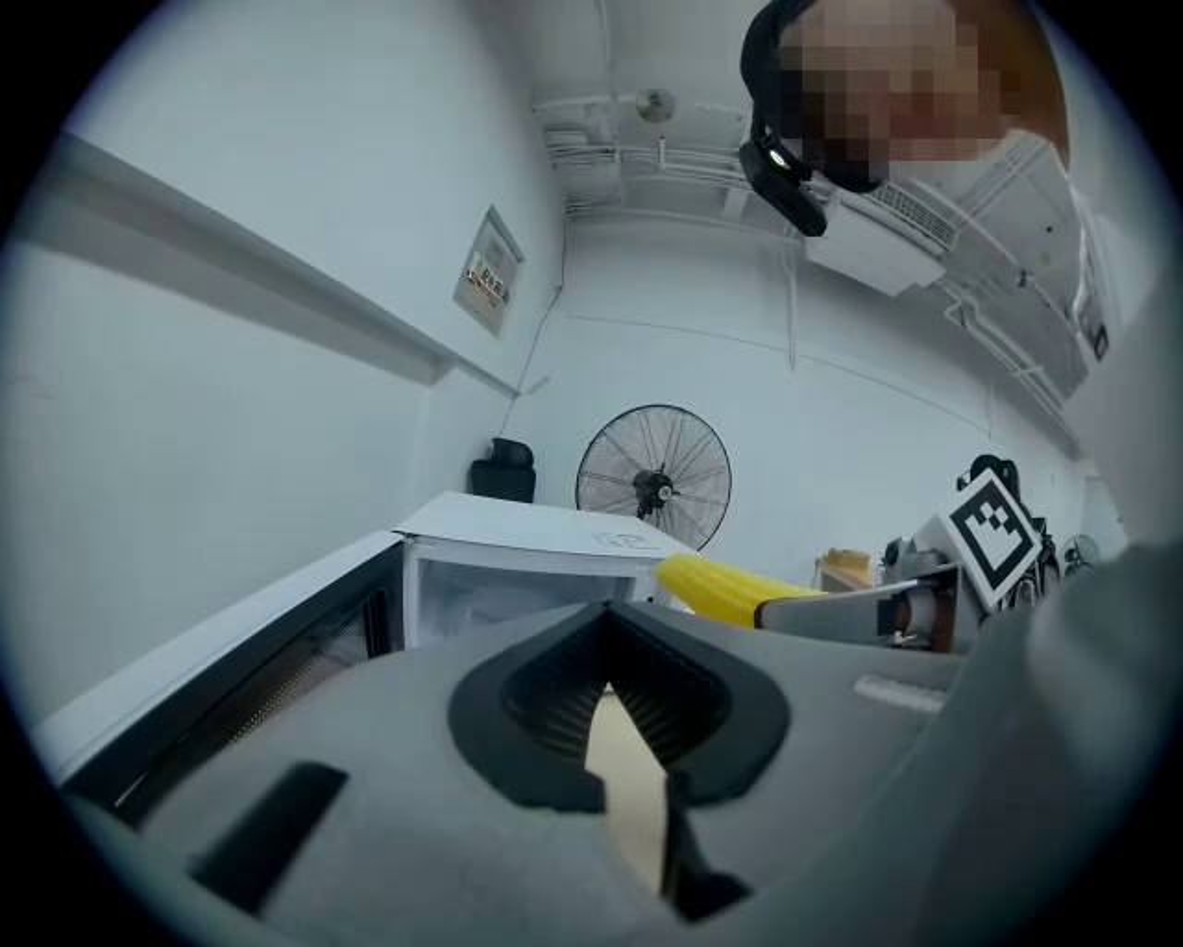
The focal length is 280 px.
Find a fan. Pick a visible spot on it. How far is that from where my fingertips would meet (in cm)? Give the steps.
Where the fingertips would meet: at (614, 598), depth: about 11.0 cm
Fan: at (658, 465), depth: about 129.1 cm
Ahead = object depth - fingertip depth = 129.1 - 11.0 = 118.1 cm
Right of the fingertips: about 28.9 cm
Down from the fingertips: about -7.7 cm
Total distance = sqrt(ahead^2 + right^2 + down^2) = sqrt(118.1^2 + 28.9^2 + (-7.7)^2) = 121.8 cm
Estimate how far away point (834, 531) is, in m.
1.575
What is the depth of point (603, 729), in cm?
31.0
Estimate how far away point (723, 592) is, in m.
0.157
